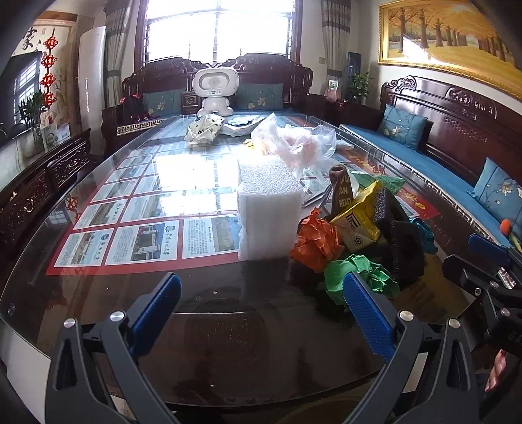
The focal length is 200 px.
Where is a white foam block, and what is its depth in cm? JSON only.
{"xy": [269, 192], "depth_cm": 16.1}
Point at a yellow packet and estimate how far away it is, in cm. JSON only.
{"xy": [358, 230], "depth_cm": 20.0}
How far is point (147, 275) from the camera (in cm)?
17.9
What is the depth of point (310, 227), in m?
0.188
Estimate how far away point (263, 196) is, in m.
0.159
